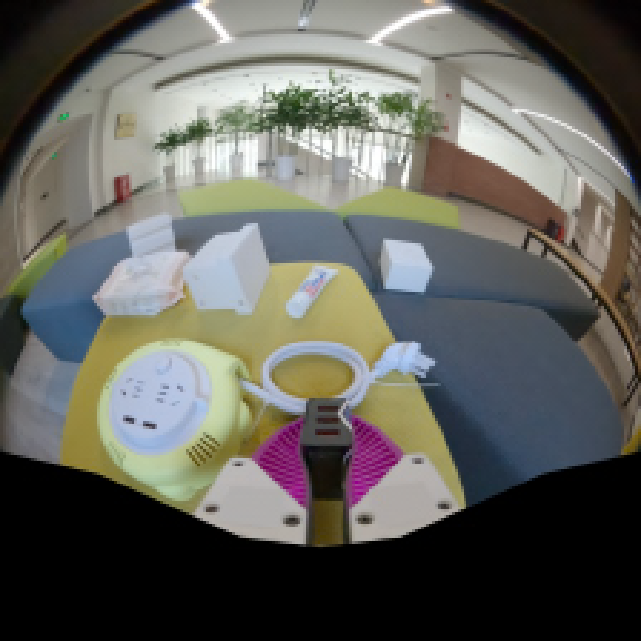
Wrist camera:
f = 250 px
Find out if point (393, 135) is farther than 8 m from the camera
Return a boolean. False
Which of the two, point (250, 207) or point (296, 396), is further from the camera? It would be point (250, 207).
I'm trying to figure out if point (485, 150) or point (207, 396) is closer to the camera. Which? Point (207, 396) is closer to the camera.
